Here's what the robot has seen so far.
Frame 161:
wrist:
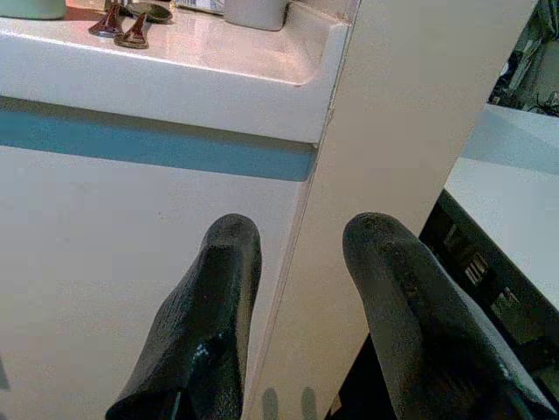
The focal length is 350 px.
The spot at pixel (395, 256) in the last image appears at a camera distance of 77 mm.
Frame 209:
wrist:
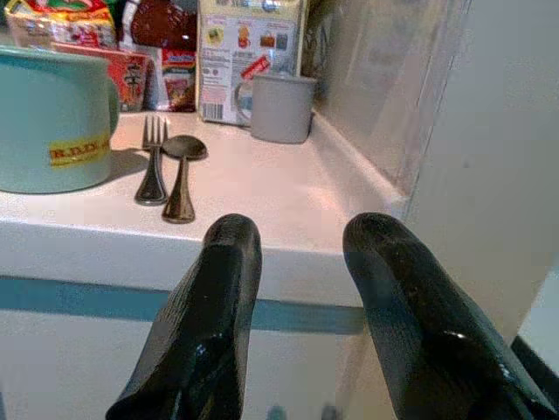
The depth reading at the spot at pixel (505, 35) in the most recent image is 154 mm.
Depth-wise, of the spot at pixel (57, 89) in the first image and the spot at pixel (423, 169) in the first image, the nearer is the spot at pixel (57, 89) in the first image.
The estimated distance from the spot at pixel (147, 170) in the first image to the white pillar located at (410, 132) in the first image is 183 mm.
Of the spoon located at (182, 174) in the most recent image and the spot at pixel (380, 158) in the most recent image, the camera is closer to the spot at pixel (380, 158) in the most recent image.
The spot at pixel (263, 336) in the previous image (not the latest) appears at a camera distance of 358 mm.
